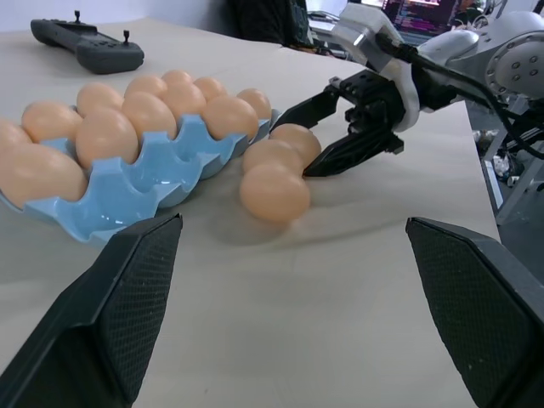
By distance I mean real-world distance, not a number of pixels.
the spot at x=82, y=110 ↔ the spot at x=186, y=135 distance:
8 cm.
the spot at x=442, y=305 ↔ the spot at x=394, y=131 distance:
24 cm.
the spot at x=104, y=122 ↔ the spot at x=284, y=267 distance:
15 cm.
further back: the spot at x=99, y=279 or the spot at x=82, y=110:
The spot at x=82, y=110.
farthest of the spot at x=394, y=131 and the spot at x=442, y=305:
The spot at x=394, y=131.
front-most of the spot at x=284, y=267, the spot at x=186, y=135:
The spot at x=284, y=267.
